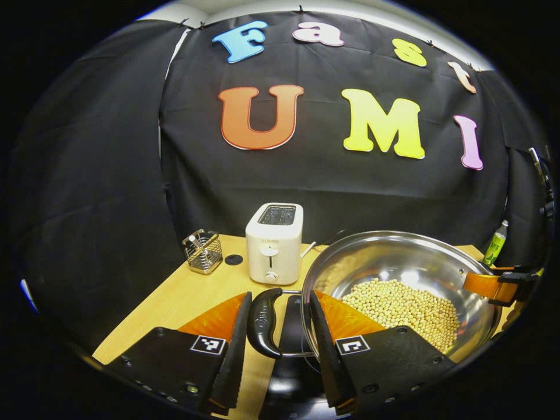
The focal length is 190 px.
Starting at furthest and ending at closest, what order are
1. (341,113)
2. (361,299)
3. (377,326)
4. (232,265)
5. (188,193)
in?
(188,193) > (341,113) > (232,265) > (361,299) > (377,326)

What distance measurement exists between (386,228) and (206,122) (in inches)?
32.14

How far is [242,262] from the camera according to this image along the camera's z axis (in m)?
0.48

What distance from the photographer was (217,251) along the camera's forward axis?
45.2 cm

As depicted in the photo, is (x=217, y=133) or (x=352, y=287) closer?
(x=352, y=287)

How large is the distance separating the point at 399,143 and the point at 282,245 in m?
0.60

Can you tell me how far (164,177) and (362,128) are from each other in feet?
2.56

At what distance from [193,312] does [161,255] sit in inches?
17.99

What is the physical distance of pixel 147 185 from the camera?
56.6 cm

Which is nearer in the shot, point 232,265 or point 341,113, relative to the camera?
point 232,265

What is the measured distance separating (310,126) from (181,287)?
0.67 m

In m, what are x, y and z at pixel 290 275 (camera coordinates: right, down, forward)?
(0.022, 0.165, 0.389)

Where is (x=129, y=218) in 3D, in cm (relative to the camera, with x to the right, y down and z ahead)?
(-54.5, 3.1, 50.8)

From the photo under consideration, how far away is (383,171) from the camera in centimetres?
58.6

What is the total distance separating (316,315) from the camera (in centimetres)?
10.2

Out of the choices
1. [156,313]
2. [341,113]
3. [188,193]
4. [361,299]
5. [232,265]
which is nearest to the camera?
[361,299]

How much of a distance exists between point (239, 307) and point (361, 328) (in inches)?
3.23

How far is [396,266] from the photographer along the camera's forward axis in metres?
0.23

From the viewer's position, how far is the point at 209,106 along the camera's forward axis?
22.07 inches

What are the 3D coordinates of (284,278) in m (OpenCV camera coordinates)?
(0.009, 0.172, 0.388)

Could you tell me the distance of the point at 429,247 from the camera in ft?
0.72

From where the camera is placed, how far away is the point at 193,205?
2.229ft

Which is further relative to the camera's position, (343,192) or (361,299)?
(343,192)
